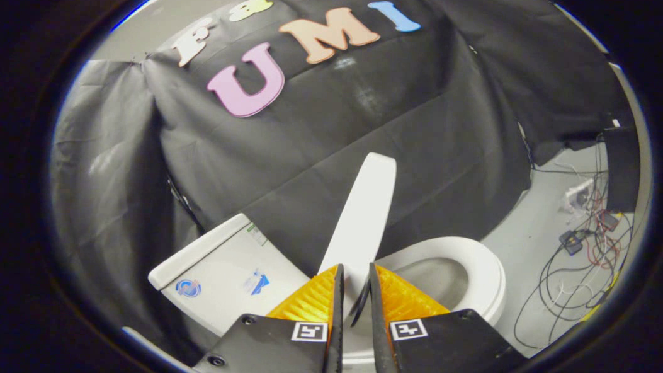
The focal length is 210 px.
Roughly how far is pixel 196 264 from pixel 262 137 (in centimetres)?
52.7

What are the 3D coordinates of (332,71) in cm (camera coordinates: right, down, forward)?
(-0.9, -47.2, 63.3)

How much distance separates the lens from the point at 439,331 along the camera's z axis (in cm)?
4.9

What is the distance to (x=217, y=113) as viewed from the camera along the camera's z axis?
668 mm

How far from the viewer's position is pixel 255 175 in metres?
0.681

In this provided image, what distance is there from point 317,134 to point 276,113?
0.175 meters

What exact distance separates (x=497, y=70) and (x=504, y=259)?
100.0 centimetres

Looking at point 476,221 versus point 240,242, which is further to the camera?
point 476,221

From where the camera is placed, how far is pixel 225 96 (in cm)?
64.8

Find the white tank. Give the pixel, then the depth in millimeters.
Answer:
[220,272], 311 millimeters

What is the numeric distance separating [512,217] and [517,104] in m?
0.654

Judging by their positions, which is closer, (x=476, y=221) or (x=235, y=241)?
(x=235, y=241)

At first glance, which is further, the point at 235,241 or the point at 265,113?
the point at 265,113

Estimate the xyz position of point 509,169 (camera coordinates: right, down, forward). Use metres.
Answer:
(0.790, -0.091, 0.670)

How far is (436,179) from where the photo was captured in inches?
27.06

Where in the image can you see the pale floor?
(534,222)

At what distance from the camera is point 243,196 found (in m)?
0.678

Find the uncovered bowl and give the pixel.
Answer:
[434,278]

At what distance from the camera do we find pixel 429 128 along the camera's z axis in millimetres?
679

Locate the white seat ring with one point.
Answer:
[484, 272]

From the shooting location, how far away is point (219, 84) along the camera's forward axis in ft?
2.074
